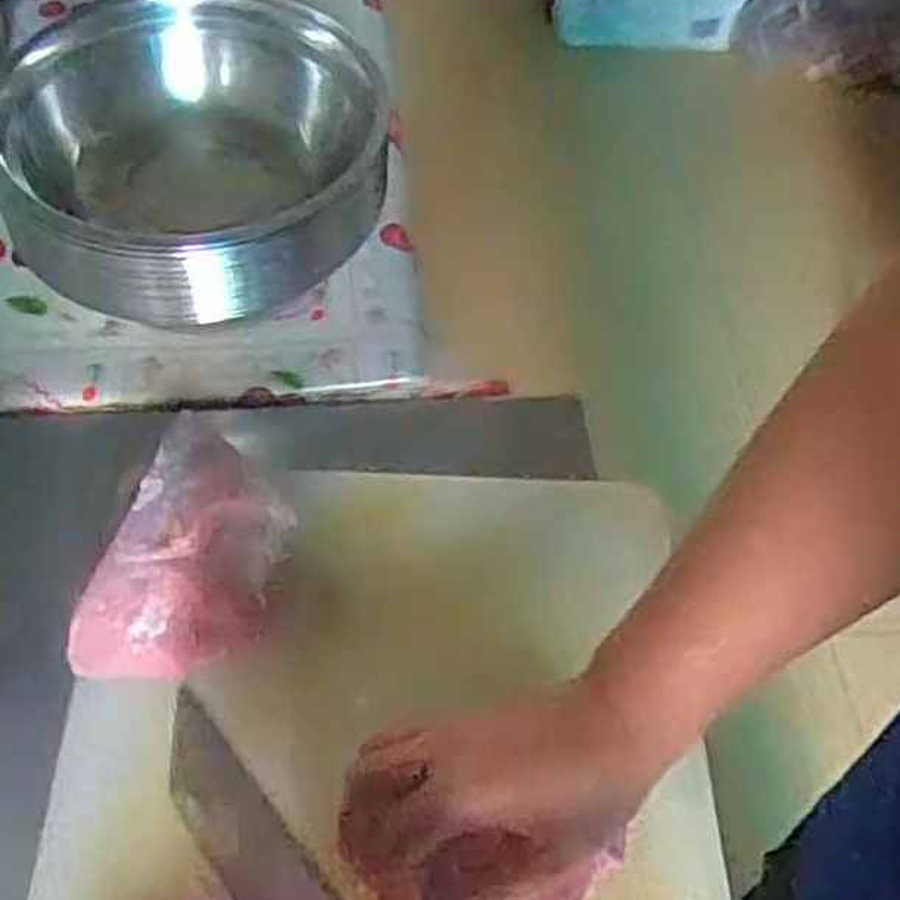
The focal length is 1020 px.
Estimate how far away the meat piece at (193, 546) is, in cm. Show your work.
Opposite edges: (209, 421), (77, 677)
Actual span: about 15.1 cm
Apparent span = sqrt((209 - 77)^2 + (677 - 421)^2) = 288 px
Distance from the camera = focal length * actual span / apparent span = 1020 * 15.1 / 288 = 53.5 cm
